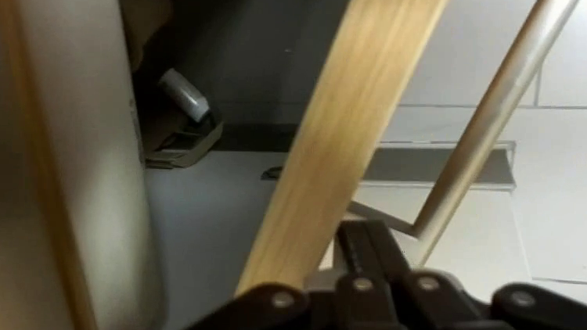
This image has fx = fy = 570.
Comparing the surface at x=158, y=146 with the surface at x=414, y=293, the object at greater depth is the surface at x=158, y=146.
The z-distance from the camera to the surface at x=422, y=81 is 94.0 cm.
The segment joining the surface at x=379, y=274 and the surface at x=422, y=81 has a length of 84.0 cm.
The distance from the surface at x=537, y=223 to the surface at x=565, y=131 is 16.2 cm.
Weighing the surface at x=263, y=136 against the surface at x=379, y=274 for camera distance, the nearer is the surface at x=379, y=274.
